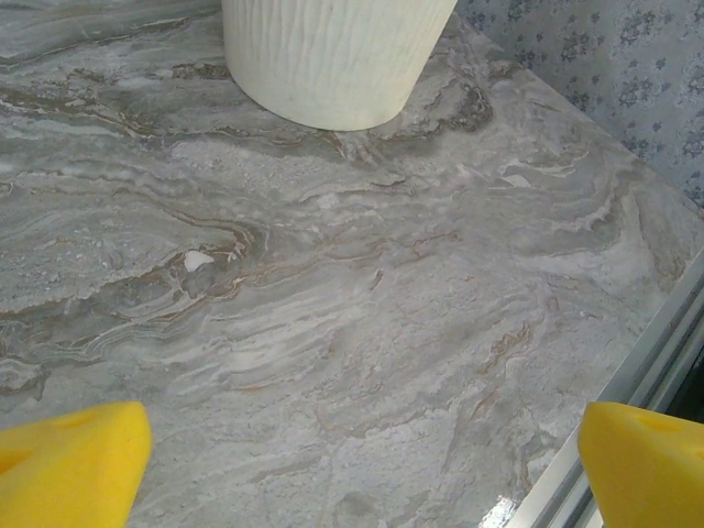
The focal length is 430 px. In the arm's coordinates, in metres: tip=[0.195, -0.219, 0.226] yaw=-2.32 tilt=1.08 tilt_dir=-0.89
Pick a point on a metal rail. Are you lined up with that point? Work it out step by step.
Metal rail: pixel (649, 352)
Going straight down, the gripper lands at: (275, 518)
Error right in the image: about 0.341 m
Error up in the image: about 0.146 m
Image right, in the arm's axes = (cos(yaw), sin(yaw)) = (cos(-2.32), sin(-2.32)) = (-0.681, -0.732)
Image up, in the arm's axes = (-sin(yaw), cos(yaw)) = (0.732, -0.681)
Move = error right * image right + error up * image up = 0.341 * (-0.681, -0.732) + 0.146 * (0.732, -0.681) = (-0.125, -0.349) m
New position = tip + move = (0.195, -0.219) + (-0.125, -0.349) = (0.070, -0.568) m
Length of the move = sqrt((-0.125)^2 + (-0.349)^2) = 0.371 m
Lined up (within 0.02 m)? 0.371 >= 0.02, so no
